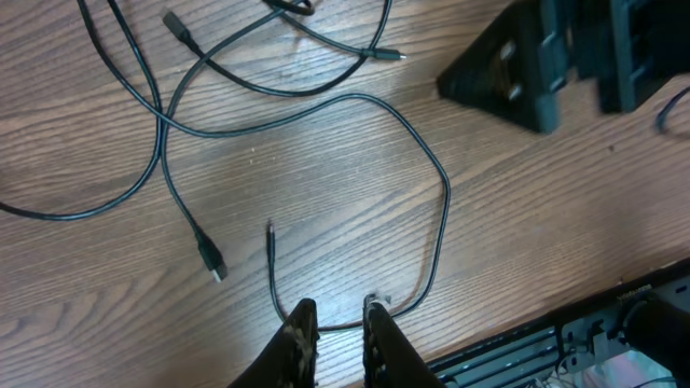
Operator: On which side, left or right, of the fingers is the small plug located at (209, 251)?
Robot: left
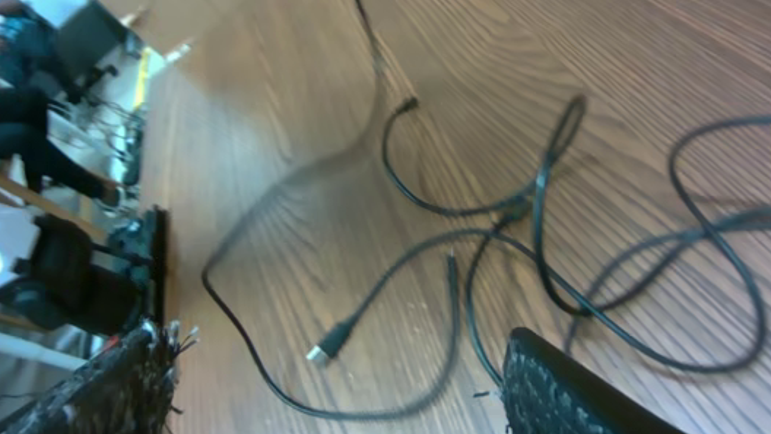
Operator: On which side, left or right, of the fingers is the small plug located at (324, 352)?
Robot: left
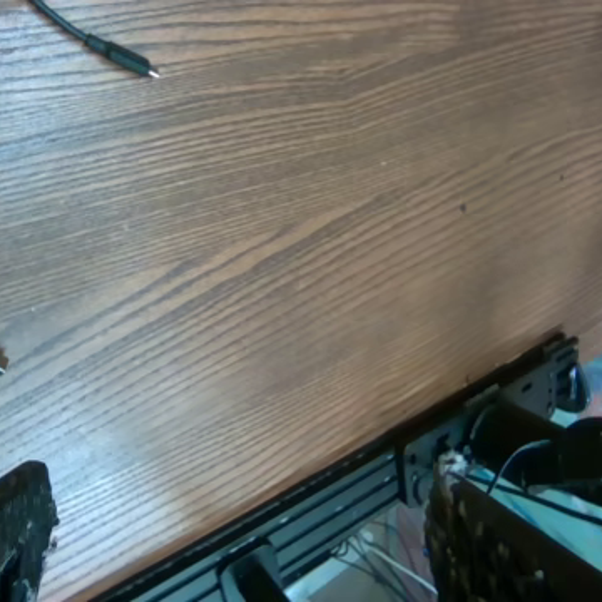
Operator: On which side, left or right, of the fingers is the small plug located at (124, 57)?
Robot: left
